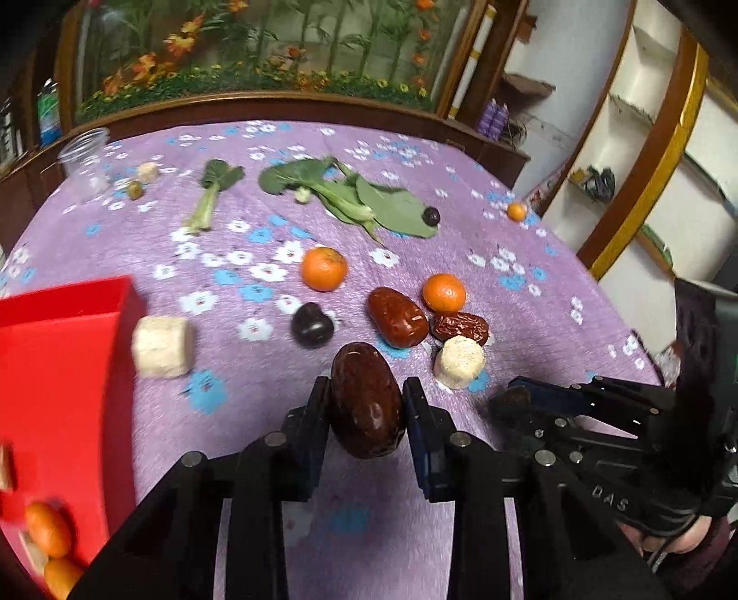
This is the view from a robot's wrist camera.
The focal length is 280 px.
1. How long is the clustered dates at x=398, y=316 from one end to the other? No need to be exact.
48 mm
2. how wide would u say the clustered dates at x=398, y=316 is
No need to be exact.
30 mm
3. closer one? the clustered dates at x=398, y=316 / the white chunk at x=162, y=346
the white chunk
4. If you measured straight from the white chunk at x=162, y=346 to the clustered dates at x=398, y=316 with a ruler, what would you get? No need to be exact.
140 mm
